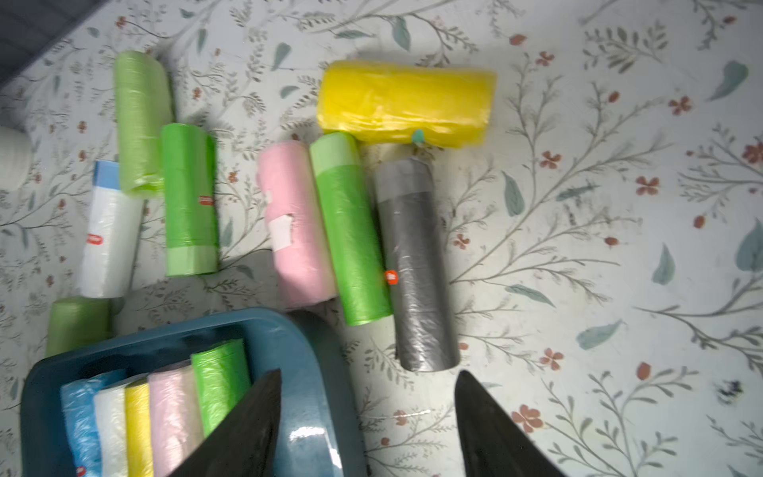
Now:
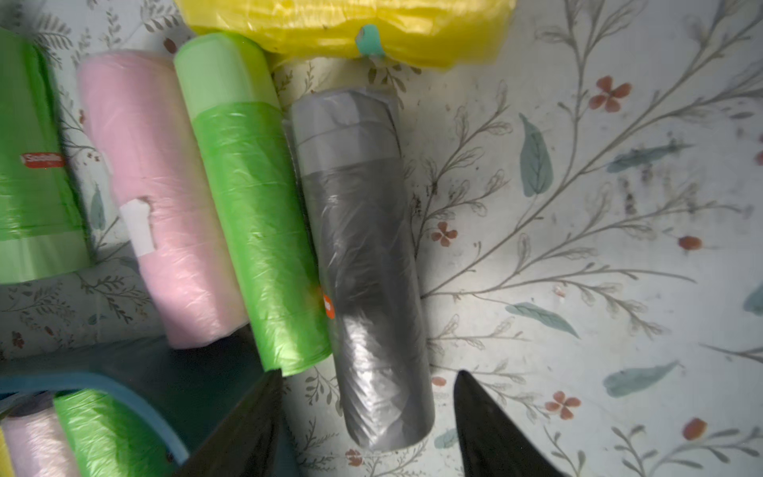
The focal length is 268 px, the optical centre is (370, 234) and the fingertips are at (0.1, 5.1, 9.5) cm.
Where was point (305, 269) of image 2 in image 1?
[376, 257]
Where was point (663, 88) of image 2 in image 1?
[578, 156]
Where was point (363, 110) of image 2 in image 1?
[415, 167]
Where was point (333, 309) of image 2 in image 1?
[396, 277]
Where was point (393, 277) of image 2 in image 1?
[433, 257]
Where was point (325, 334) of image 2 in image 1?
[388, 299]
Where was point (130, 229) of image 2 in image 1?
[274, 233]
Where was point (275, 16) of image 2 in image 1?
[372, 125]
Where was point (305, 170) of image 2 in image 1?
[380, 199]
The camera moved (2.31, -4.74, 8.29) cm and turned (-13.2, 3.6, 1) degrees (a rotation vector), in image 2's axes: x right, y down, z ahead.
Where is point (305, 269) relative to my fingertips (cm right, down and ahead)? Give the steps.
Match in image 1: (376, 257)
Lens distortion: small
Corrected for the turn = (376, 257) rotated by (13.2, -3.6, -1) degrees = (359, 195)
Parallax in y = 195 − 269 = -74 px
Pixels from centre = 195 − 234 = -39 px
Depth = (focal length × move down − pixels from centre × move ahead) / parallax = (268 × (-4.74) − (-39) × 8.29) / (-74) = (-1270.32 − (-323.31)) / (-74) = -947.01 / (-74) = 12.8 cm
Right of the camera = (x − centre x) × depth / focal length = (305 − 370) × 12.8 / 268 = -3.1 cm
Down from the camera = (y − centre y) × depth / focal length = (269 − 234) × 12.8 / 268 = 1.7 cm
From the fingertips = (right, down, depth) − fingertips = (-3.1, 1.7, 12.8) − (0.1, 5.1, 9.5) = (-3.2, -3.4, 3.3) cm
Is that point where the fingertips would close? no
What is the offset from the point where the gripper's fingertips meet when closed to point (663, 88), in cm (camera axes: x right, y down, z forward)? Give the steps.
Match in image 1: (578, 156)
Lens distortion: small
Corrected for the turn = (578, 156) rotated by (13.2, -3.6, -1) degrees = (569, 85)
Parallax in x = 569 − 663 = -94 px
Pixels from centre = 569 − 370 = 199 px
Depth = (focal length × move right − pixels from centre × move ahead) / parallax = (268 × 2.31 − 199 × 8.29) / (-94) = (619.08 − 1649.71) / (-94) = -1030.63 / (-94) = 11.0 cm
Right of the camera ≈ 12.1 cm
Down from the camera ≈ -5.6 cm
From the fingertips = (right, down, depth) − fingertips = (12.1, -5.6, 11.0) − (0.1, 5.1, 9.5) = (12.0, -10.7, 1.5) cm
Is that point where the fingertips would close? no
